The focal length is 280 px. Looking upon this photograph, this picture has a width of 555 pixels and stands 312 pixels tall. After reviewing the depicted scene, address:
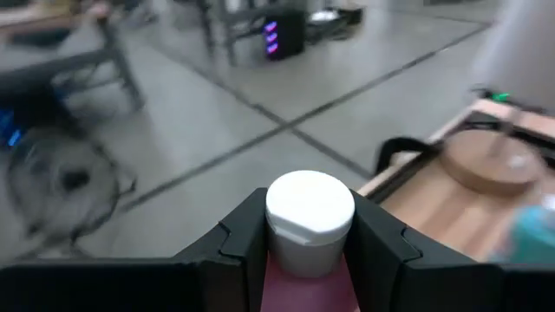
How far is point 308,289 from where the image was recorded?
0.303ft

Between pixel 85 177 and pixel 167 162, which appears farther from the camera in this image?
pixel 167 162

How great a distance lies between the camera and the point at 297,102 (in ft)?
8.29

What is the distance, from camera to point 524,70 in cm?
34.8

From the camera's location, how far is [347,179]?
1.72 metres

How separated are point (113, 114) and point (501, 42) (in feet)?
9.46

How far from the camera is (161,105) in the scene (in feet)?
8.72

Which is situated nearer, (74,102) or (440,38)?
(74,102)

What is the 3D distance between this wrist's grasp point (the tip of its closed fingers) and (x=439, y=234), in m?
0.39

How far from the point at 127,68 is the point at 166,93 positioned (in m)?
0.45

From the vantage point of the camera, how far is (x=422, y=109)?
2.27m

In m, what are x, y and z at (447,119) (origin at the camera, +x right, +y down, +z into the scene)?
(1.290, -0.301, 2.144)

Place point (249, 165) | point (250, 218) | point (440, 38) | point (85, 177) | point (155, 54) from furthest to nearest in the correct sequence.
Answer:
point (155, 54)
point (440, 38)
point (249, 165)
point (85, 177)
point (250, 218)

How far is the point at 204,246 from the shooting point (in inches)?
2.52

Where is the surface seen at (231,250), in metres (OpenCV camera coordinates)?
(-0.010, 0.021, 0.062)

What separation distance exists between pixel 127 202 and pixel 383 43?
3345 millimetres

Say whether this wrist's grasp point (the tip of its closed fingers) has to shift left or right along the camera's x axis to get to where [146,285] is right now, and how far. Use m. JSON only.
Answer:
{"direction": "left", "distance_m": 0.027}

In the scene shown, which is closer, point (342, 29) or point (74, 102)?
point (74, 102)

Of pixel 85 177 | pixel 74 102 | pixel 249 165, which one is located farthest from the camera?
pixel 74 102

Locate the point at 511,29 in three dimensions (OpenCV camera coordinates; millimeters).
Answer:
(292, -163, 350)

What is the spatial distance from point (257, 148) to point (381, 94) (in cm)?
128.4

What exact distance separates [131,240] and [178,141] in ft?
2.94

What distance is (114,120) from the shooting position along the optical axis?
2.51 metres

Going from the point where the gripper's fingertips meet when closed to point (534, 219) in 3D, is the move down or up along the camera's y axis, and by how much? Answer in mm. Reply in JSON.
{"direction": "down", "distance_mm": 38}

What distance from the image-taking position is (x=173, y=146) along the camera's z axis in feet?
7.04

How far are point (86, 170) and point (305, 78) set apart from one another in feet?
7.00

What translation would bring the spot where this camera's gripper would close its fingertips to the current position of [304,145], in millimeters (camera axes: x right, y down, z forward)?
(173, -113, 1914)
